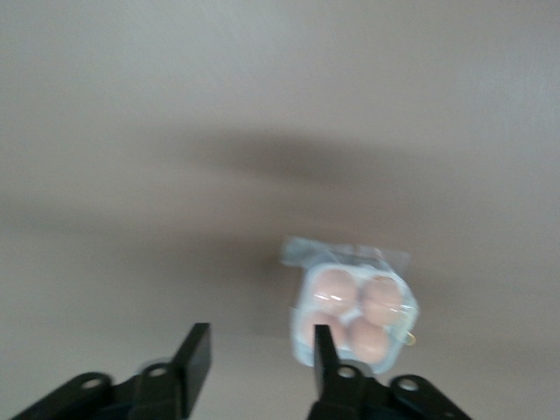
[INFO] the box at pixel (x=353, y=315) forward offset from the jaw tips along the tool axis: 16 centimeters
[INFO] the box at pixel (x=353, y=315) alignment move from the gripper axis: 8 centimeters to the right; 5 centimeters down
